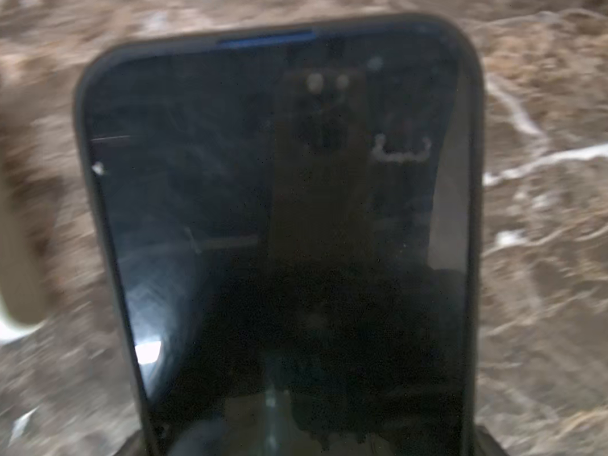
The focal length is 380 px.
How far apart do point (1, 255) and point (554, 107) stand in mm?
233

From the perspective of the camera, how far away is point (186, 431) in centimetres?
8.3

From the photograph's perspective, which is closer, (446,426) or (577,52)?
(446,426)

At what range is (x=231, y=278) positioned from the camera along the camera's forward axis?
3.01 inches

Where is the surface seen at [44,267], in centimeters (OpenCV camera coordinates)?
(-11.9, 1.7, 17.7)

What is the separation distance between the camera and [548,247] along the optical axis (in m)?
0.15

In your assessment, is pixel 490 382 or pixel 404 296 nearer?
pixel 404 296

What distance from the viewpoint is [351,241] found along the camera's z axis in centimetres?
7.6

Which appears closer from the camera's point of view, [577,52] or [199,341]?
[199,341]

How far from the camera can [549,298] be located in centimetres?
15.4

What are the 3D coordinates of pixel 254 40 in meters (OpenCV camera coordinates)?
(-0.009, -0.032, 0.070)

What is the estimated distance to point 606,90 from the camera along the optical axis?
15.1cm

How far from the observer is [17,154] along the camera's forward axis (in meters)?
0.18

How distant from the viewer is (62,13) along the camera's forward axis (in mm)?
176

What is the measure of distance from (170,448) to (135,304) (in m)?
0.03

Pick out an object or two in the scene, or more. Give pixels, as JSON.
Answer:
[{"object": "dark phone", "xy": [285, 248]}]

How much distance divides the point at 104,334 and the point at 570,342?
200 millimetres
